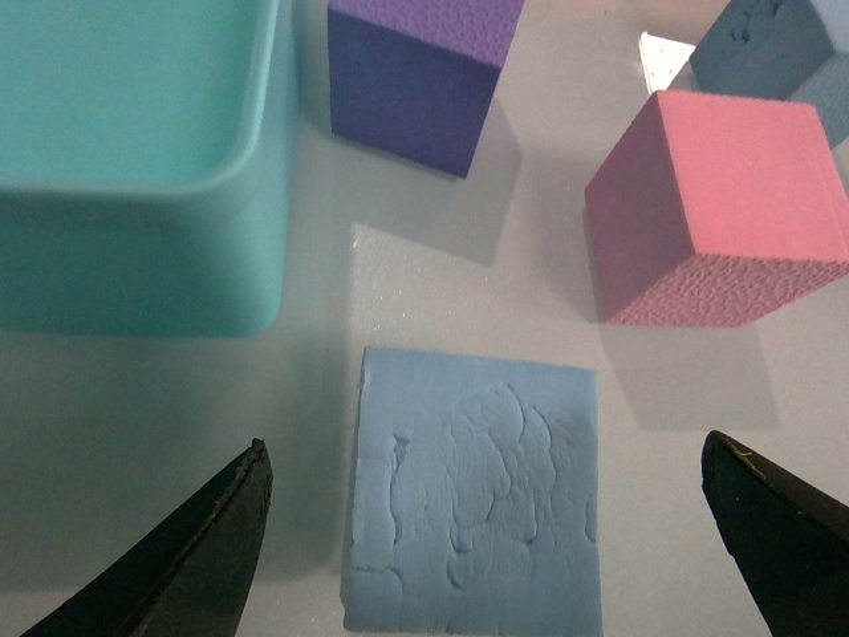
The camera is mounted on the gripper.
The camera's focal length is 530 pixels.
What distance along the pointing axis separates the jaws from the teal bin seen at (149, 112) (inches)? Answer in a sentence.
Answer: Along the tool axis, the teal bin seen at (149, 112) sits beyond the tool tip by 6.0 in.
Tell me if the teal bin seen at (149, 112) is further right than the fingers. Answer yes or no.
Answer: no
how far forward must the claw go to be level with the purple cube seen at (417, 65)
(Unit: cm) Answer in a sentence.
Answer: The forward offset of the purple cube seen at (417, 65) from the gripper's fingertips along the gripper's pointing direction is 11.8 cm.
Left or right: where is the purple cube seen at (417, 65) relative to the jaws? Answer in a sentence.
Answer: For alignment with the purple cube seen at (417, 65), the direction of travel is left.
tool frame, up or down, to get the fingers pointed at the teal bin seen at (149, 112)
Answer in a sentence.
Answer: For pointing at the teal bin seen at (149, 112), the required vertical shift in the end effector's frame is up.
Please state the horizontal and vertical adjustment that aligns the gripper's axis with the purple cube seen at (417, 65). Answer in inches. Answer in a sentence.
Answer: Aligning the claw with the purple cube seen at (417, 65) in the gripper's frame takes 0.4 in to the left and 2.2 in up.
